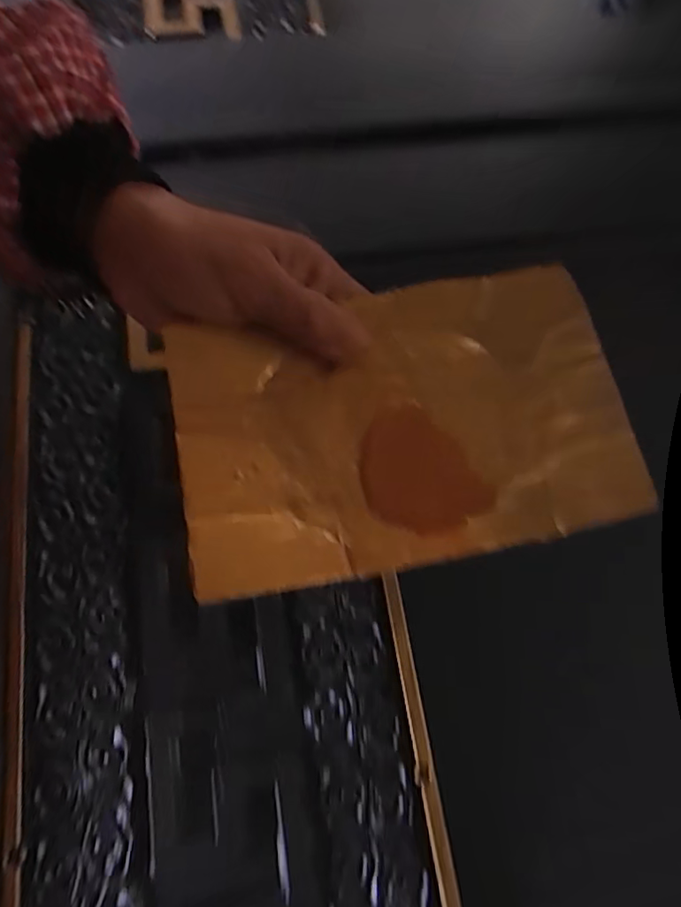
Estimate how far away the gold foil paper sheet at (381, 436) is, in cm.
21.2
